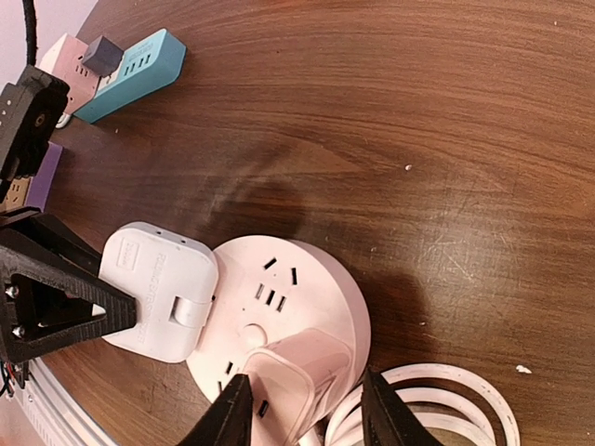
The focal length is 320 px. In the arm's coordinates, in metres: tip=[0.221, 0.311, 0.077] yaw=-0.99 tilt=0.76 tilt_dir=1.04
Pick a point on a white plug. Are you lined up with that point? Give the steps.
White plug: at (164, 268)
Where the gripper would land if lowered straight down: (307, 389)
Gap right in the image: about -0.070 m
Gap up in the image: about 0.042 m
Image right, in the arm's axes = (cos(yaw), sin(yaw)) = (cos(-0.99), sin(-0.99)) = (0.549, -0.836)
Image up, in the arm's axes = (-sin(yaw), cos(yaw)) = (0.836, 0.549)
Move = gap right * image right + gap up * image up = -0.070 * (0.549, -0.836) + 0.042 * (0.836, 0.549) = (-0.003, 0.082) m
Goal = tip + move = (0.221, 0.311) + (-0.003, 0.082) = (0.218, 0.393) m
Length of the move = sqrt((-0.003)^2 + 0.082^2) = 0.082 m
Lined up (within 0.02 m)? 0.082 >= 0.02, so no
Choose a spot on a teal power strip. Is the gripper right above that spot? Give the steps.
Teal power strip: at (150, 67)
Where the gripper would land if lowered straight down: (307, 389)
Gap right in the image: about -0.158 m
Gap up in the image: about 0.221 m
Image right, in the arm's axes = (cos(yaw), sin(yaw)) = (cos(-0.99), sin(-0.99)) = (0.549, -0.836)
Image up, in the arm's axes = (-sin(yaw), cos(yaw)) = (0.836, 0.549)
Move = gap right * image right + gap up * image up = -0.158 * (0.549, -0.836) + 0.221 * (0.836, 0.549) = (0.098, 0.253) m
Goal = tip + move = (0.221, 0.311) + (0.098, 0.253) = (0.319, 0.564) m
Length of the move = sqrt(0.098^2 + 0.253^2) = 0.271 m
Lined up (within 0.02 m)? 0.271 >= 0.02, so no
